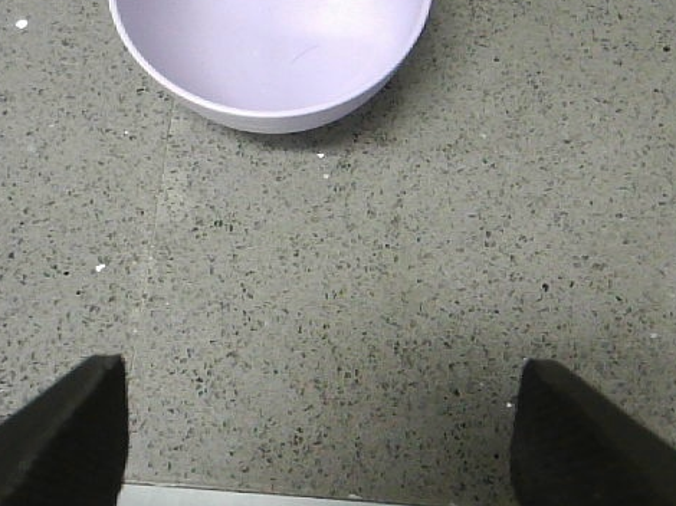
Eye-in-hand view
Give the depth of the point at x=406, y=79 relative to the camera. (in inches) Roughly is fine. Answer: Depth: 13in.
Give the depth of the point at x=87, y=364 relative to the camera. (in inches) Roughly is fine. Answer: Depth: 4in.
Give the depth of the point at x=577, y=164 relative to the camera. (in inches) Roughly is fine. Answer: Depth: 13in.
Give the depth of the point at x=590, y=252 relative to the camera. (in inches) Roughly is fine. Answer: Depth: 12in.
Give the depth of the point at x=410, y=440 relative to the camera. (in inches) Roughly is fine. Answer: Depth: 11in.
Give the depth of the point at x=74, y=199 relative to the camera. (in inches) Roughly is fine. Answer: Depth: 13in.
